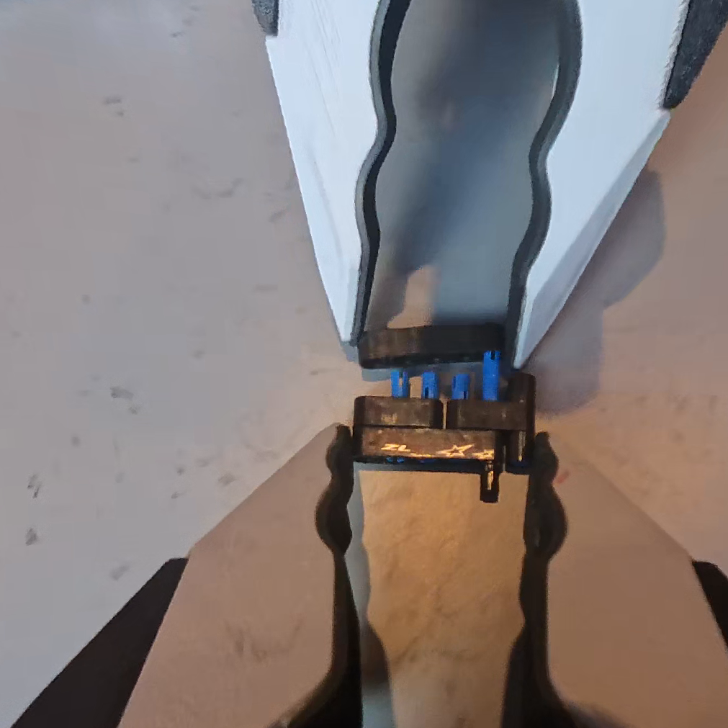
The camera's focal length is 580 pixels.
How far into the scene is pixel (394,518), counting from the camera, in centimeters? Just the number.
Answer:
14.5
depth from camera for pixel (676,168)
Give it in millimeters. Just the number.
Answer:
181
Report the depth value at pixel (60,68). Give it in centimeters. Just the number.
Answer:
22.0
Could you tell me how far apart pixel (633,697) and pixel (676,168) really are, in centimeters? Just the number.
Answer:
16.8
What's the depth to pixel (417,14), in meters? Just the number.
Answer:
0.216
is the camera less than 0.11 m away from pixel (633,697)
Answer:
yes
